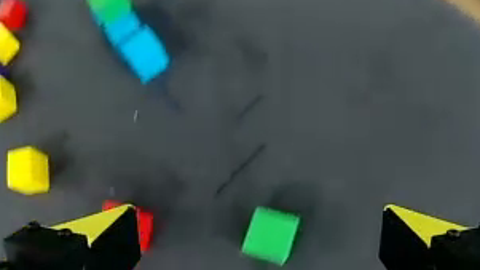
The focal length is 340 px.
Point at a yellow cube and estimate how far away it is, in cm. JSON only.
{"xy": [26, 163], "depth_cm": 22.9}
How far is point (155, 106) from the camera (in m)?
0.289
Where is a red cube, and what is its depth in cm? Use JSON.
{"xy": [11, 11], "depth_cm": 32.1}
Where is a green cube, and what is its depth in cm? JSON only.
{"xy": [273, 227], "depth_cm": 21.0}
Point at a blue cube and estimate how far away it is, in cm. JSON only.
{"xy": [142, 51], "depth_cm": 28.3}
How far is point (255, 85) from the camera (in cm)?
29.7
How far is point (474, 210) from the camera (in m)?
0.236
